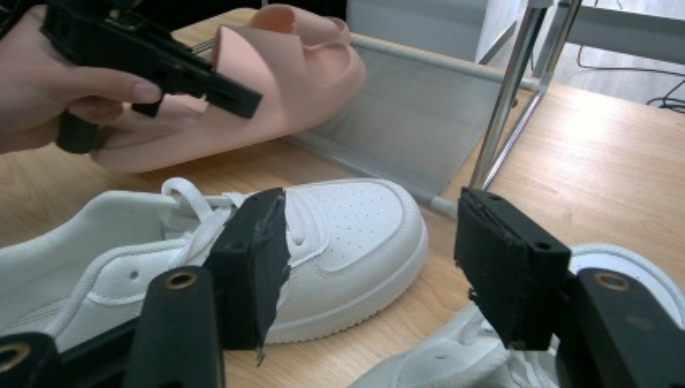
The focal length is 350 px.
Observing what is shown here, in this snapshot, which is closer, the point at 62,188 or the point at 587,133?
the point at 62,188

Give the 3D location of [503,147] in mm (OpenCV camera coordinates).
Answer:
(163, -46, 353)

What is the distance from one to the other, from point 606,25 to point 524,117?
55.79 inches

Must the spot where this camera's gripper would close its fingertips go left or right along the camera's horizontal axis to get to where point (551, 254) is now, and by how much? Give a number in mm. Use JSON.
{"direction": "right", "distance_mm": 32}

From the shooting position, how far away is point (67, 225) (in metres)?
0.189

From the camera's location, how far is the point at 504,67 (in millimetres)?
1875

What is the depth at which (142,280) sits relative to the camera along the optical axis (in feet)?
0.490

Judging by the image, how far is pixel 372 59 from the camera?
1.667 feet

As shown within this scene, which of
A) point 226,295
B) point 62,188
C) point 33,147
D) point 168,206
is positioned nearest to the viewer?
point 226,295

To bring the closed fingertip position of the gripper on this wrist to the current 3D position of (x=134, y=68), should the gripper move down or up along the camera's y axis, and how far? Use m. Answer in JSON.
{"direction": "up", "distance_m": 0.089}

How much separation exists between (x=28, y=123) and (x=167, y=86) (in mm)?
92

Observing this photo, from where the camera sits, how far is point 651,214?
293 millimetres

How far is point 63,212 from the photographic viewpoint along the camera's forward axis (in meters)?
0.311

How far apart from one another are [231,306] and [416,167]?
285 millimetres

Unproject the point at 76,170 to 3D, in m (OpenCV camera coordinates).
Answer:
(-0.267, -0.023, 0.351)

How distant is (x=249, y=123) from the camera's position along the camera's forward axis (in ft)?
0.983

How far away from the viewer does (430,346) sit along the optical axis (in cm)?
12.6

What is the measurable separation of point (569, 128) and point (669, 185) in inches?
4.06

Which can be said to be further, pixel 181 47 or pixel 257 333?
pixel 181 47

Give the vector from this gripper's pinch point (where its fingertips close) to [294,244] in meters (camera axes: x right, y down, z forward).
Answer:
(-0.035, 0.022, 0.081)

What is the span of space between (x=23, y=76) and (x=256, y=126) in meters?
0.151

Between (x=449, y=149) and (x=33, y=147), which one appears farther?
(x=449, y=149)

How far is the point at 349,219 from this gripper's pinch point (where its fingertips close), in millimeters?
105

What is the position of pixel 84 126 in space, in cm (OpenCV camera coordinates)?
(-19.0, -4.9, 25.8)

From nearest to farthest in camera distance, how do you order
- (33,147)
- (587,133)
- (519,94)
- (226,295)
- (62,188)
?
(226,295), (33,147), (62,188), (587,133), (519,94)

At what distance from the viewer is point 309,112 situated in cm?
32.2

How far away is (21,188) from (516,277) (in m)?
0.433
